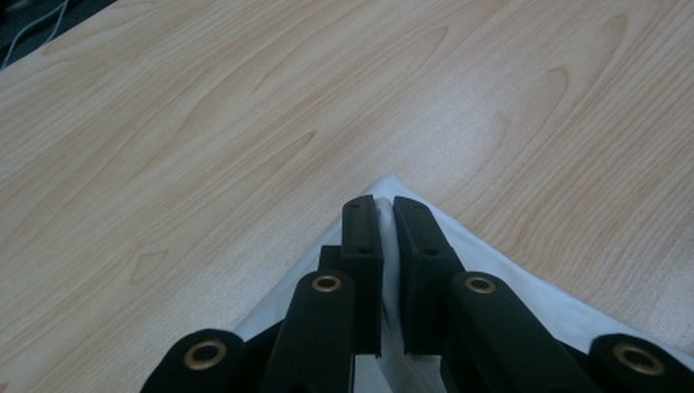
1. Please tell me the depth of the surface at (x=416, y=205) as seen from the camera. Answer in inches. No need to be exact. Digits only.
4
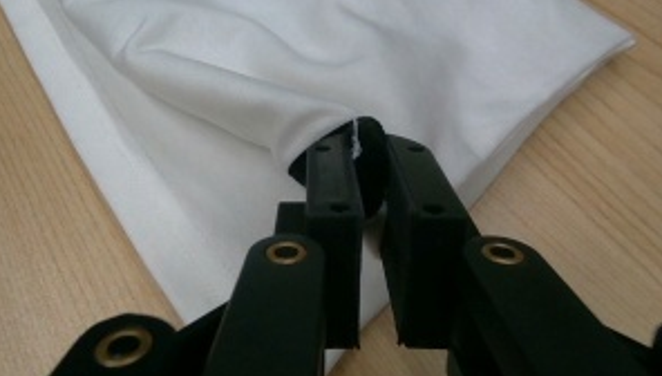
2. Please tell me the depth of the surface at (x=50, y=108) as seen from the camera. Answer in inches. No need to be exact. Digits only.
7
